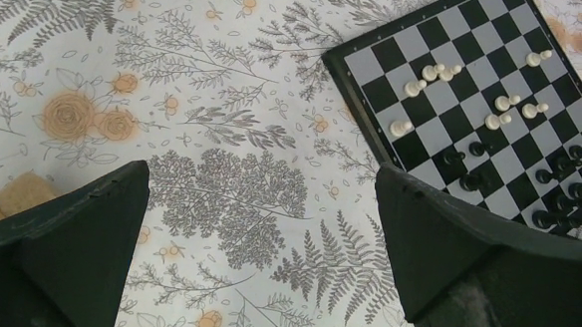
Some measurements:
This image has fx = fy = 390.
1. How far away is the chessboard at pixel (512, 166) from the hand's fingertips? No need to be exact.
37 cm
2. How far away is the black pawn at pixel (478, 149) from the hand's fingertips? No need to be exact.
34 cm
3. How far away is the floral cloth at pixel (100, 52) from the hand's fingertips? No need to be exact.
27 cm
